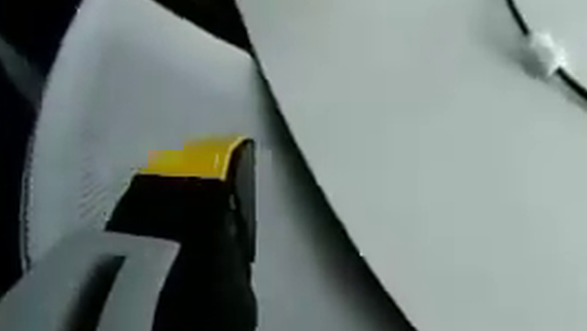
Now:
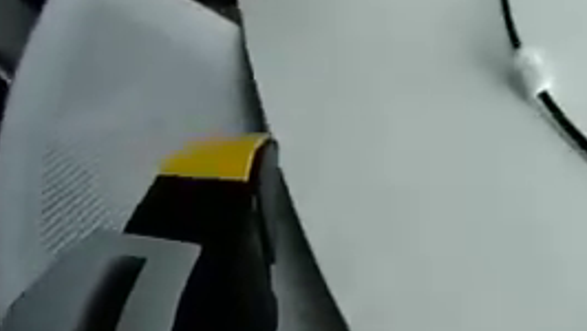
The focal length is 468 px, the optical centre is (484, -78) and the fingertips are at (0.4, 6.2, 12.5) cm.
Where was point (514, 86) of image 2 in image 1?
[529, 68]
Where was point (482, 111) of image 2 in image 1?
[499, 93]
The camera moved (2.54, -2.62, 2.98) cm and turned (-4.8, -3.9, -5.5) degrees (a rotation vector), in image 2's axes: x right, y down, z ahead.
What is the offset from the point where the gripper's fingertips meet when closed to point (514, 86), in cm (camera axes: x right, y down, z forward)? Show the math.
Same point in image 1: (529, 68)
Lens distortion: small
Corrected for the turn = (529, 68) rotated by (4.8, 3.9, 5.5) degrees = (548, 32)
Shift in y = 32 - 86 = -54 px
Pixels from centre = 32 - (-78) = 110 px
Depth = (focal length * move down - pixels from centre * move ahead) / shift = (468 * (-2.62) - 110 * 2.98) / (-54) = (-1226.16 - 327.8) / (-54) = -1553.96 / (-54) = 28.8 cm
Right of the camera ~ 1.9 cm
Down from the camera ~ 10.6 cm
Offset = (right, down, depth) - fingertips = (1.9, 10.6, 28.8) - (0.4, 6.2, 12.5) = (1.5, 4.4, 16.3) cm
Is that point where the fingertips would close? no
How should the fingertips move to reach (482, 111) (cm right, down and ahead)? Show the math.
Same point in image 1: (499, 93)
Lens distortion: small
Corrected for the turn = (499, 93) rotated by (4.8, 3.9, 5.5) degrees = (516, 52)
Shift in y = 52 - 111 = -59 px
Pixels from centre = 52 - (-78) = 130 px
Depth = (focal length * move down - pixels from centre * move ahead) / shift = (468 * (-2.62) - 130 * 2.98) / (-59) = (-1226.16 - 387.4) / (-59) = -1613.56 / (-59) = 27.3 cm
Right of the camera ~ -0.1 cm
Down from the camera ~ 11.7 cm
Offset = (right, down, depth) - fingertips = (-0.1, 11.7, 27.3) - (0.4, 6.2, 12.5) = (-0.5, 5.5, 14.8) cm
Is that point where the fingertips would close? no
